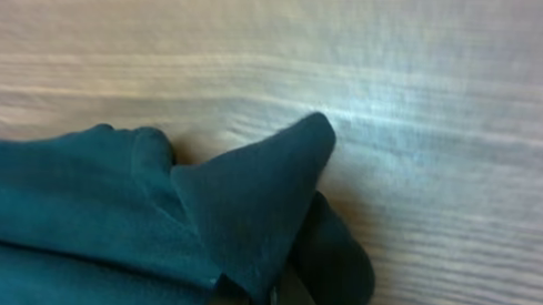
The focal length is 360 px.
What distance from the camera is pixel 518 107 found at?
169 millimetres

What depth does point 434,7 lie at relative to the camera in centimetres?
18.1

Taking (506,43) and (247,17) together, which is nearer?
(506,43)

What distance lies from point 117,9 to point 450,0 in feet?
0.634

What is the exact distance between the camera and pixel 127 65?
0.706 feet

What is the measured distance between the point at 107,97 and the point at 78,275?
0.104m

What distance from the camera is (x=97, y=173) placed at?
206 mm

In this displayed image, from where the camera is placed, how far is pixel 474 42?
0.576ft

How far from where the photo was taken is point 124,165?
20.2cm

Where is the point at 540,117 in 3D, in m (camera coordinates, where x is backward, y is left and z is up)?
(-0.166, -0.122, 0.016)

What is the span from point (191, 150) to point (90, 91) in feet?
0.261

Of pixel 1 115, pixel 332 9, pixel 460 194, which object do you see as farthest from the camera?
pixel 1 115

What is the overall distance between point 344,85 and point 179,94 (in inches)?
3.66

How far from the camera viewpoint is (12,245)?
0.708 ft

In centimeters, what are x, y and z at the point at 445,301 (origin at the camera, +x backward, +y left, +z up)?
(-16.6, -7.8, -6.7)

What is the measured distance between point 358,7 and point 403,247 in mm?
124

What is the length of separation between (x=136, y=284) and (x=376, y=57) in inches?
6.80

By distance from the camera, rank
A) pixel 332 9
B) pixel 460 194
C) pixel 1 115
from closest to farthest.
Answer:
pixel 460 194
pixel 332 9
pixel 1 115

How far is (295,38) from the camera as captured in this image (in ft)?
0.639

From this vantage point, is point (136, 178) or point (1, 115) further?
point (1, 115)

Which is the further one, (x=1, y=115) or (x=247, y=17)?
(x=1, y=115)

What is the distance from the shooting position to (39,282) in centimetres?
19.8

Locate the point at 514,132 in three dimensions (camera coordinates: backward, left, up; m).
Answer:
(-0.168, -0.112, 0.009)
